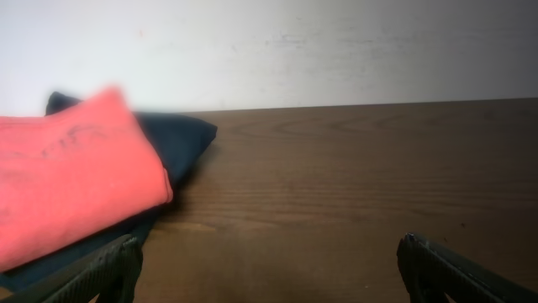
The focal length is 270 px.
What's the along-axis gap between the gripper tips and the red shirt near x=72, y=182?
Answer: around 13.4 cm
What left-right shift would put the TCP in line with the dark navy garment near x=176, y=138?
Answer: 12.8 cm left
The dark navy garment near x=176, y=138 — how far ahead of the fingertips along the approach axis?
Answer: around 26.8 cm
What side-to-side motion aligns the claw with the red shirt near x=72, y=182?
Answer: 17.7 cm left
